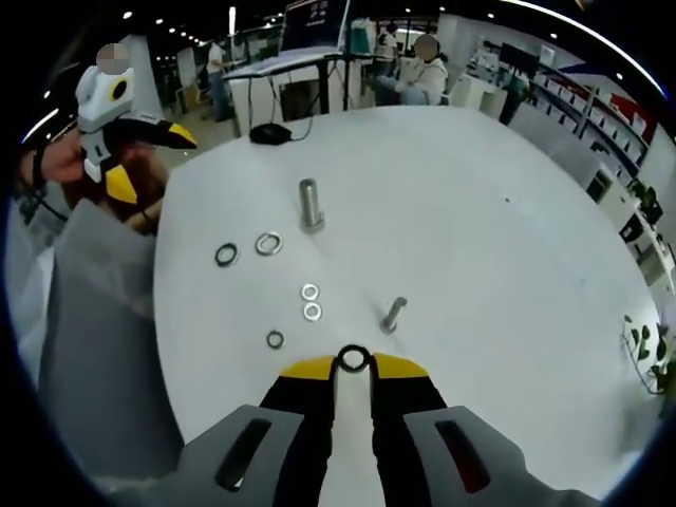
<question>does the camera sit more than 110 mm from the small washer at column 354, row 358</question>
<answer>Yes</answer>
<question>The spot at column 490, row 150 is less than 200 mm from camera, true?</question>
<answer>No</answer>
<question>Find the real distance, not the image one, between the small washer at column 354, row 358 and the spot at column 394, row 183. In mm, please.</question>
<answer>Roughly 271 mm</answer>
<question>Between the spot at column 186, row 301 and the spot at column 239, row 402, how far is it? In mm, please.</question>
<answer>Roughly 139 mm</answer>
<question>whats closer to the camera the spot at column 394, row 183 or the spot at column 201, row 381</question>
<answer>The spot at column 201, row 381</answer>
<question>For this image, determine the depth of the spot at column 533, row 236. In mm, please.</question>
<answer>Roughly 289 mm</answer>
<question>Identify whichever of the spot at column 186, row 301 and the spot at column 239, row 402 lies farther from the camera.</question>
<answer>The spot at column 186, row 301</answer>
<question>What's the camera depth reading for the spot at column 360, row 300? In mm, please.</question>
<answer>Roughly 227 mm</answer>
